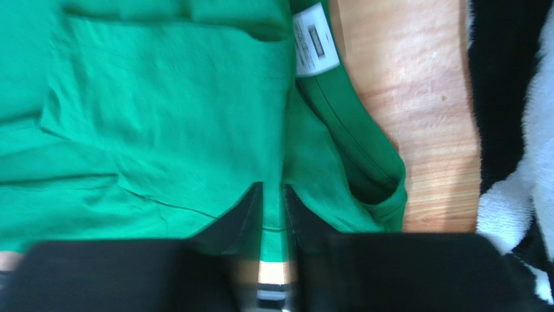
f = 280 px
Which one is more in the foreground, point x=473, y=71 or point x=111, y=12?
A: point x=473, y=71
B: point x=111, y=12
A
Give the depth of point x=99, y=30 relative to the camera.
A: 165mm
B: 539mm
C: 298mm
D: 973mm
A
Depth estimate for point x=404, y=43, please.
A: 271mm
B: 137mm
B
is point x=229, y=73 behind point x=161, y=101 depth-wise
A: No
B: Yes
A
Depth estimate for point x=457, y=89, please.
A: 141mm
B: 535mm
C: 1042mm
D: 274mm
A
